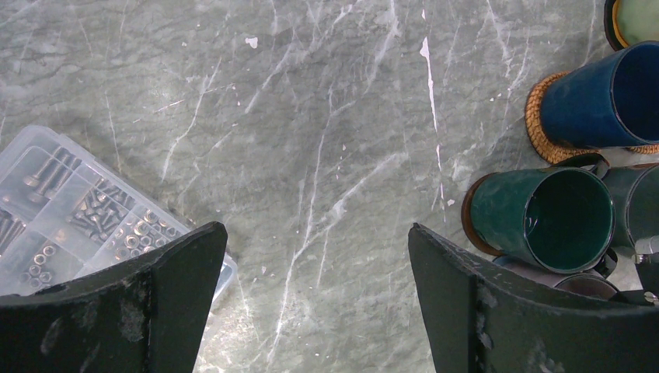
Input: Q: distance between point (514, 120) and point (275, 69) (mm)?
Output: 263 millimeters
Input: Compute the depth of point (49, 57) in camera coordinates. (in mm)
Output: 299 millimeters
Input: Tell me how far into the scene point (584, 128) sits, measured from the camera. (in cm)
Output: 31.6 centimeters
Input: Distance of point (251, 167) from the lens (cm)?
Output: 32.6 centimeters
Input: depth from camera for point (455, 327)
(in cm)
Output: 9.6 centimeters
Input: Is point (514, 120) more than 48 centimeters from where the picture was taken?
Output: no
